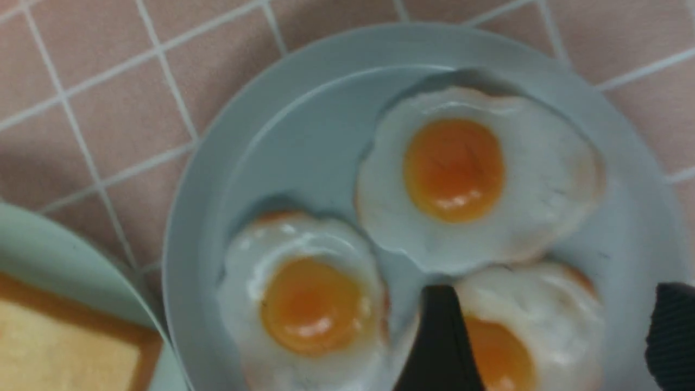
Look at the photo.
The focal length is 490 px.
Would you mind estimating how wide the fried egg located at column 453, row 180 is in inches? 3.4
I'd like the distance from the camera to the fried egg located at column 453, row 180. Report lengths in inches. 7.1
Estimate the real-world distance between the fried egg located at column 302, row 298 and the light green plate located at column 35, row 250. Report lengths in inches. 4.8
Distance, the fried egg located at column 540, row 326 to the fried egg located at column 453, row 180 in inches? 2.5
